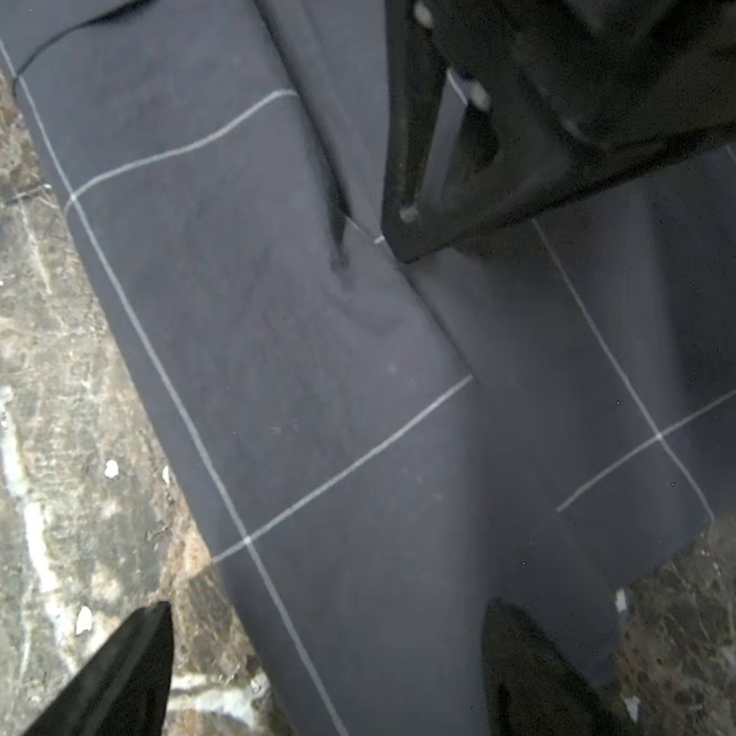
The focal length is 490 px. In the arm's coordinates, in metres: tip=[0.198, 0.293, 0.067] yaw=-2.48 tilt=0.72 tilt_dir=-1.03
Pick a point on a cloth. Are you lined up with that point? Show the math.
Cloth: pixel (272, 353)
Going straight down, the gripper lands at: (311, 586)
Offset right in the image ≈ -0.012 m
Offset up in the image ≈ 0.056 m
Image right, in the arm's axes = (cos(yaw), sin(yaw)) = (cos(-2.48), sin(-2.48)) = (-0.789, -0.614)
Image up, in the arm's axes = (-sin(yaw), cos(yaw)) = (0.614, -0.789)
Move = offset right · image right + offset up · image up = -0.012 · (-0.789, -0.614) + 0.056 · (0.614, -0.789) = (0.044, -0.037) m
Target = tip + move = (0.198, 0.293) + (0.044, -0.037) = (0.242, 0.256) m
Length of the move = √(0.044² + (-0.037)²) = 0.057 m
Lined up (within 0.02 m)? 0.057 ≥ 0.02, so no
